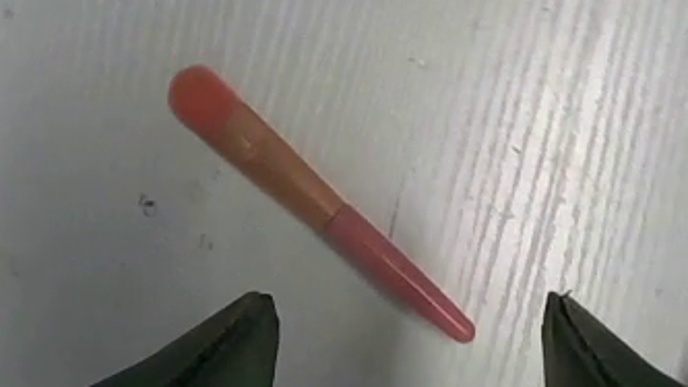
Question: Is the gripper positioned left of the slim pink brush located at (207, 106)? (yes/no)
Answer: No.

Question: If the gripper moves 6 cm straight forward, do its fingertips undershoot the position level with the slim pink brush located at (207, 106)? (yes/no)
Answer: Yes.

